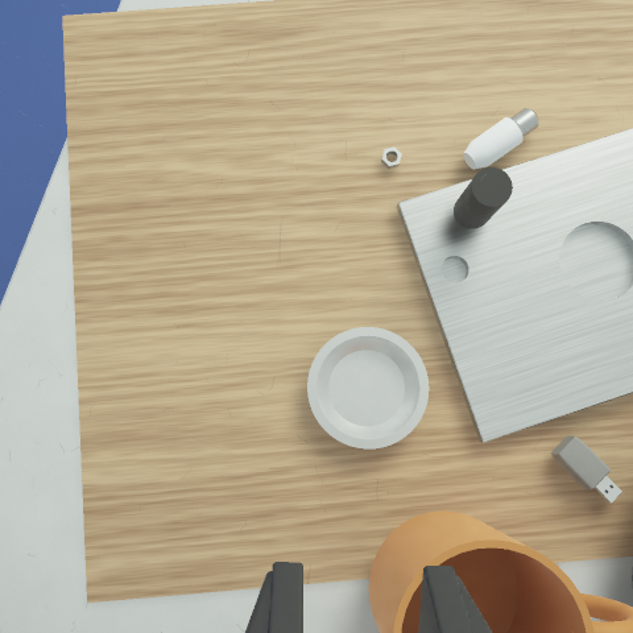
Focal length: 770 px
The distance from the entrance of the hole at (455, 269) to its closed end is 6 millimetres.
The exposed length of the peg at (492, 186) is 42 millimetres.
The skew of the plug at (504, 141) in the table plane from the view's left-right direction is 36°.
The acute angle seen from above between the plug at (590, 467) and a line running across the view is 46°.
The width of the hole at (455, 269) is 14 millimetres.
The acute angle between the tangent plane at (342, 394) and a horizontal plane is 0°.
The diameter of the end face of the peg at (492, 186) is 19 millimetres.
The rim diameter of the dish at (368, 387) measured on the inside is 52 millimetres.
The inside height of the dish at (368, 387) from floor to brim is 8 millimetres.
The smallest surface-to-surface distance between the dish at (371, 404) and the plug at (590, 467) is 69 millimetres.
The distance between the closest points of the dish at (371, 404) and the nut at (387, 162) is 88 millimetres.
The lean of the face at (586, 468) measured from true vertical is 89°.
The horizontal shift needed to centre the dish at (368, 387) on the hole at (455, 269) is 77 millimetres.
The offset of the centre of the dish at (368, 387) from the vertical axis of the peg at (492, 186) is 108 millimetres.
